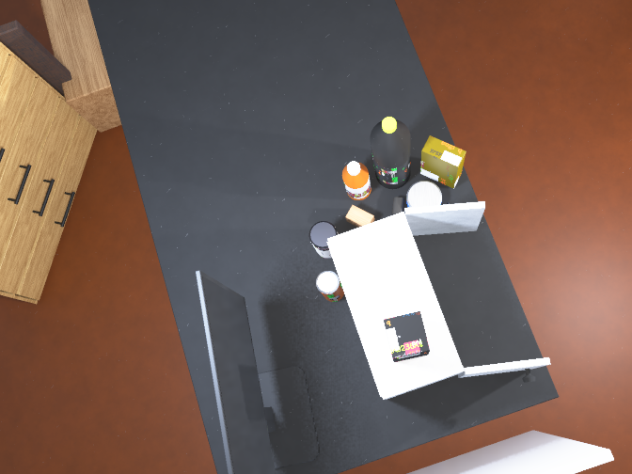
Input: Measure the bottle @ (391, 152) to the box @ (406, 337), straight line. (Unit: m) Format: JSON
Output: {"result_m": 0.41}
Input: What is the depth value of the box @ (406, 337) (m)? Format: JSON
Output: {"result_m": 1.25}
Input: Need depth of the bottle @ (391, 152) from the camera. (Unit: m) Format: JSON
Output: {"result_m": 1.45}
Input: Range to the monitor @ (244, 391) (m)? Format: JSON
Output: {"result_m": 1.32}
Input: How far does the camera sit from the point at (447, 181) (m)? Format: JSON
Output: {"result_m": 1.64}
Input: How distant is the point at (447, 181) from the monitor @ (244, 391) (m)? Format: JSON
Output: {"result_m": 0.70}
